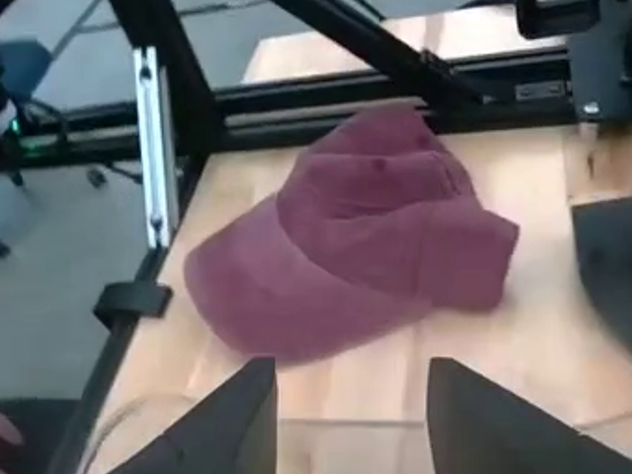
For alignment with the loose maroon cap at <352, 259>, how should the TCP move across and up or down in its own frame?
2.2 centimetres right and 6.1 centimetres down
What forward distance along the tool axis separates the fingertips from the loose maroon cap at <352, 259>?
25.0 centimetres
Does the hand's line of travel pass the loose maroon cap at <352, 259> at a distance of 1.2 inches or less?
No
